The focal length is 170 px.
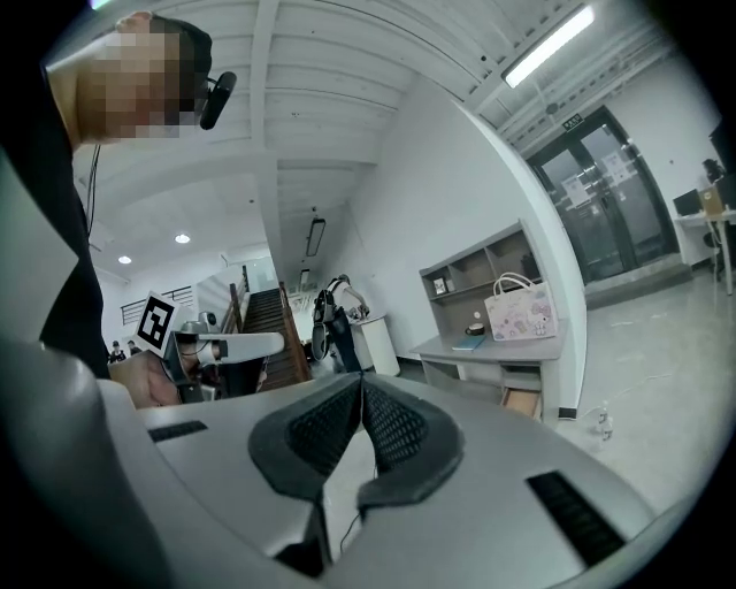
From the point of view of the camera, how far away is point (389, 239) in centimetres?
197.1

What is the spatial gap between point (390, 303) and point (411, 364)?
0.85 metres

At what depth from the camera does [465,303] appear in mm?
1261

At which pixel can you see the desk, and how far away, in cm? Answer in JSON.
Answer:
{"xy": [493, 350], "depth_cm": 76.5}

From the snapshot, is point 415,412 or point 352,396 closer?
point 415,412

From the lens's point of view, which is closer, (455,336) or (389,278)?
(455,336)

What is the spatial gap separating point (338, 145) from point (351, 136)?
175 mm

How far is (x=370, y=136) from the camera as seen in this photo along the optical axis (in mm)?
1555

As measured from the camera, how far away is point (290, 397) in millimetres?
72

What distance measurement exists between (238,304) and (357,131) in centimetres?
506.7

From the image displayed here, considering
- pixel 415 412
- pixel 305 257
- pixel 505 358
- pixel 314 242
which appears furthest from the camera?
pixel 305 257

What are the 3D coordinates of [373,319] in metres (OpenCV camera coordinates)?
(0.070, 0.322, 1.985)

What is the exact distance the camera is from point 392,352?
1.98 m

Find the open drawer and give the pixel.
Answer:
[523, 403]

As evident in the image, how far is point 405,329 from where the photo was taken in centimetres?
205.9

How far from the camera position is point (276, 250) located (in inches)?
118.36

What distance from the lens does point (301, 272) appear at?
468.8 cm

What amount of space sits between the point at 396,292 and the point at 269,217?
1951mm

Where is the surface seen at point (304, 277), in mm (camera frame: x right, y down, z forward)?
(-1800, -391, 4791)
